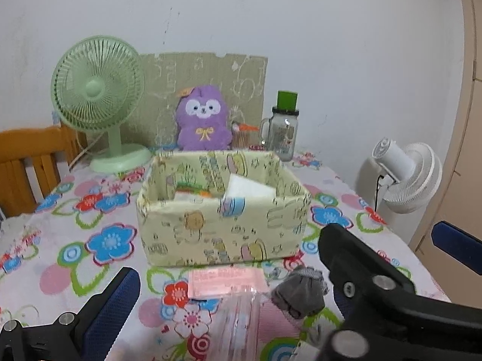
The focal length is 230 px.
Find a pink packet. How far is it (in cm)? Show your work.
Pixel: (221, 281)
Edges: (188, 284), (264, 278)
Apparent size = √((264 − 188)² + (284 − 278)²) = 76 px
True size ≈ 9.1 cm
Distance = focal length × true size ÷ apparent size = 230 × 9.1 ÷ 76 = 27.5 cm
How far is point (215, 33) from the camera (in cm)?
52.9
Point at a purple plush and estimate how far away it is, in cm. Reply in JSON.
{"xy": [202, 113], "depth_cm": 55.6}
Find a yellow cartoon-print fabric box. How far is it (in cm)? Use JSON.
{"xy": [208, 231], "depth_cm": 25.3}
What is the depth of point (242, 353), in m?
0.178
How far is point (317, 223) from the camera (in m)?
0.383
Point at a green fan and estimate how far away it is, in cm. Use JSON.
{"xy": [99, 77], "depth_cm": 35.2}
